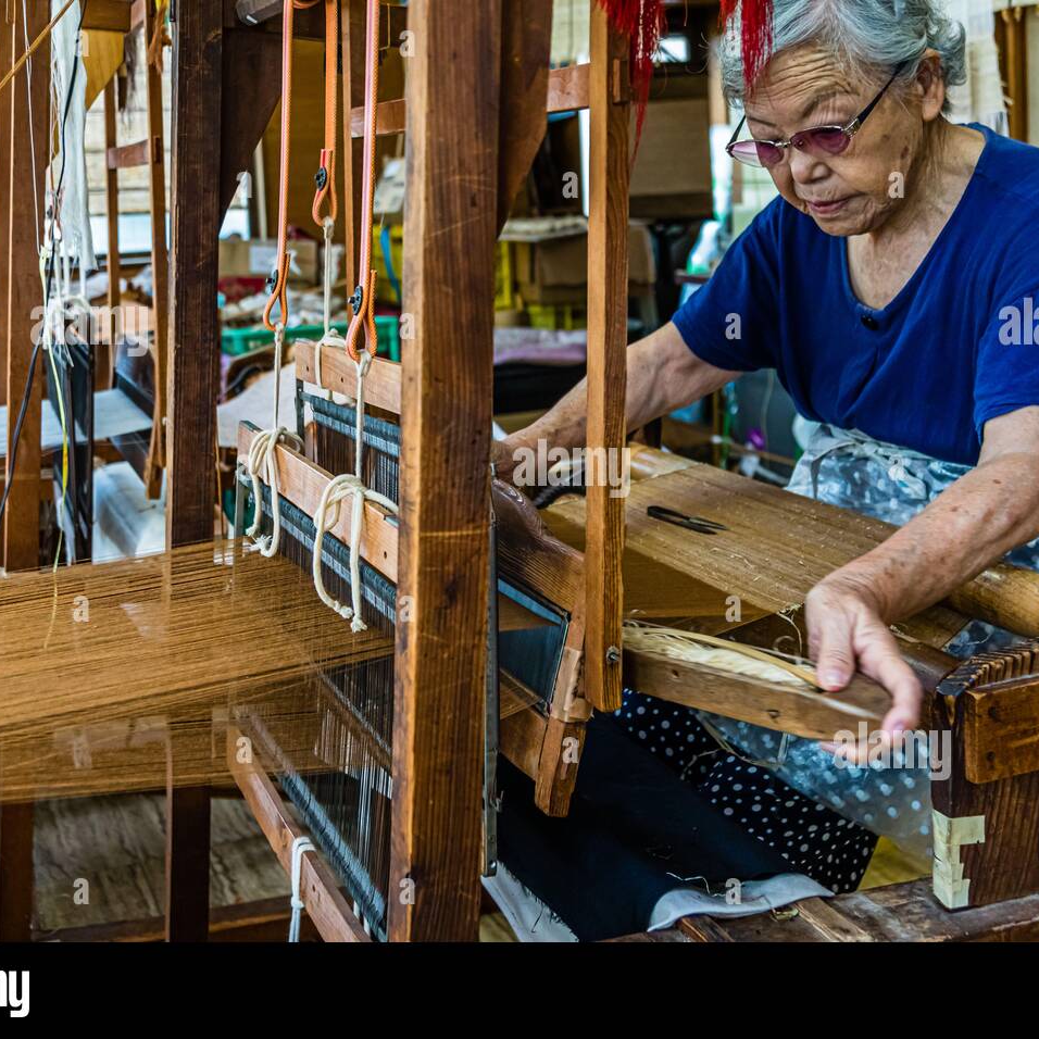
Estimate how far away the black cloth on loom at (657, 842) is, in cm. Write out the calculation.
Opposite edges: (519, 939), (825, 888)
Real size parallel to the image plane ≈ 36.7 cm
Apparent size = √((825 − 519)² + (939 − 888)²) = 310 px
Focal length ≈ 1340 px
Depth = focal length × real size / apparent size = 1340 × 36.7 / 310 = 158.6 cm
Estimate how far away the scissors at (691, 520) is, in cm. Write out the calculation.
Opposite edges: (646, 508), (723, 530)
Real size parallel to the image plane ≈ 11.2 cm
Apparent size = √((723 − 646)² + (530 − 508)²) = 80 px
Depth = focal length × real size / apparent size = 1340 × 11.2 / 80 = 187.6 cm
